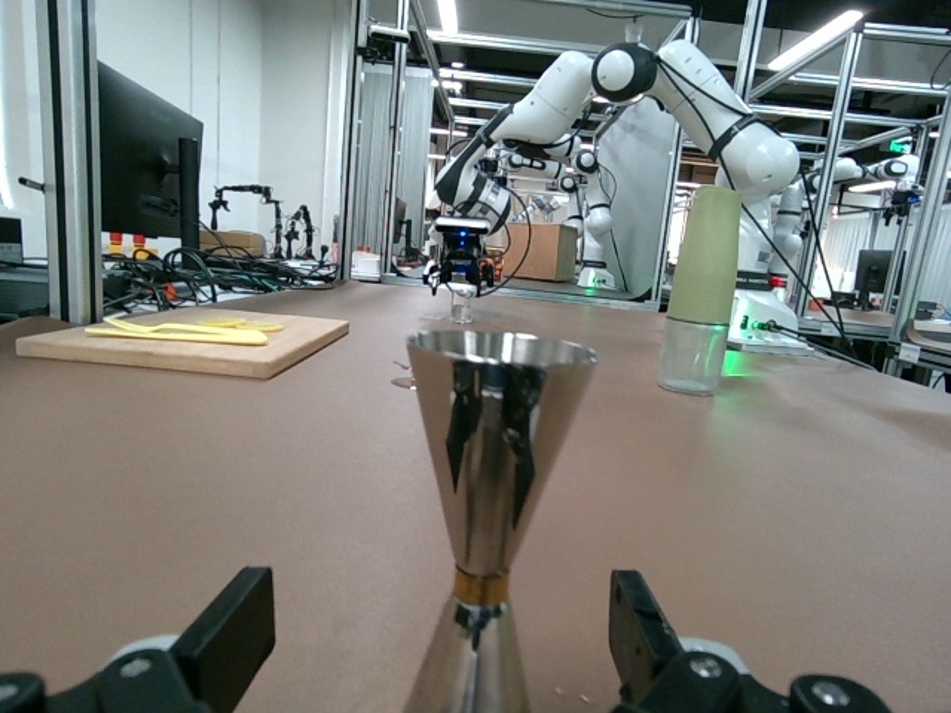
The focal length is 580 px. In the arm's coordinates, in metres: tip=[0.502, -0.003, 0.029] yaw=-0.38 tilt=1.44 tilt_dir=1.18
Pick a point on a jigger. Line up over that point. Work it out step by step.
Jigger: pixel (491, 519)
Where the gripper would land: (440, 642)
Error right in the image ≈ 0.010 m
Error up in the image ≈ -0.019 m (as if seen from straight overhead; perspective puts the point's pixel above the landing spot)
Image right, in the arm's axes = (cos(yaw), sin(yaw)) = (cos(-0.38), sin(-0.38)) = (0.929, -0.371)
Image up, in the arm's axes = (-sin(yaw), cos(yaw)) = (0.371, 0.929)
Move = error right · image right + error up · image up = 0.010 · (0.929, -0.371) + (-0.019) · (0.371, 0.929) = (0.002, -0.021) m
Goal = tip + move = (0.502, -0.003) + (0.002, -0.021) = (0.504, -0.024) m
Distance to move = √(0.002² + (-0.021)²) = 0.021 m
Lined up to begin with (within 0.02 m)? 0.021 ≥ 0.02, so no
